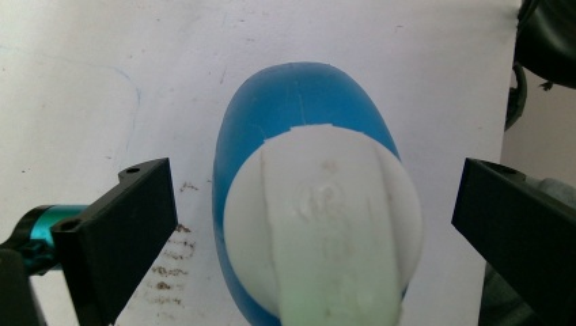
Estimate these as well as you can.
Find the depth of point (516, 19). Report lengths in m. Around 0.26 m
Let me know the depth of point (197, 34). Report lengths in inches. Around 10 in
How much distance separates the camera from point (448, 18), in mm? Around 256 mm
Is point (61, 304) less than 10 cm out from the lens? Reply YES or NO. NO
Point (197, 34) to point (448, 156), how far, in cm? Around 24 cm
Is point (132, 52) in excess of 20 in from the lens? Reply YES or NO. NO
